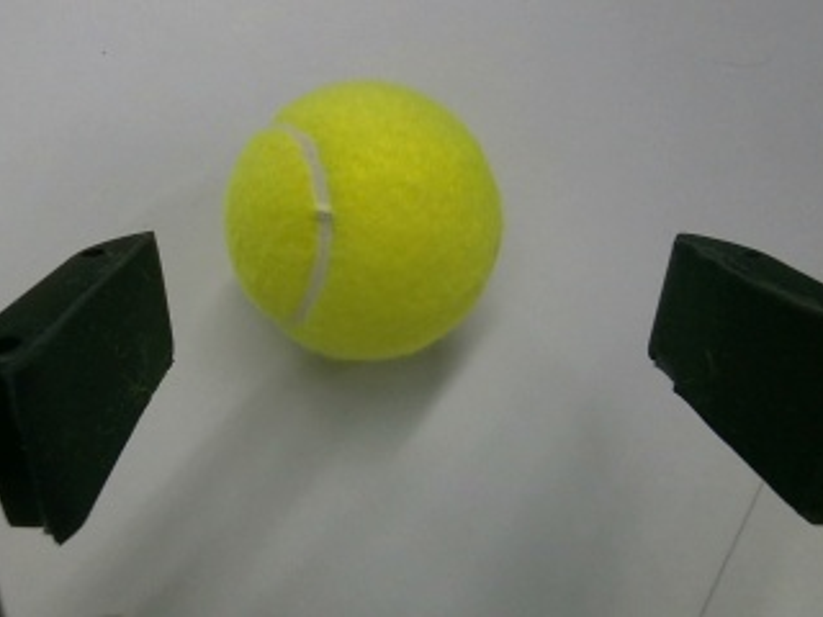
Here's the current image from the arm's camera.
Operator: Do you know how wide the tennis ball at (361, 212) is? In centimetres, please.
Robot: 6.0
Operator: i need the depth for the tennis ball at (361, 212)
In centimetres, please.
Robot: 10.6
